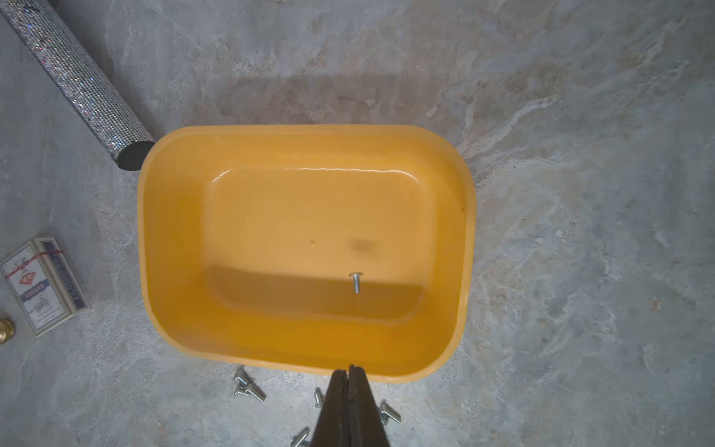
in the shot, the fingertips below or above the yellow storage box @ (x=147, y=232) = below
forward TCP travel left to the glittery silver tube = 7.8 inches
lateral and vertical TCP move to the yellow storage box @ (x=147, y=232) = 6.3 inches left, 0.1 inches up
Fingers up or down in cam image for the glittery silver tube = up
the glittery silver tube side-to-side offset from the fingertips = 9.6 inches left
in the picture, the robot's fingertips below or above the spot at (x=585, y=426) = above
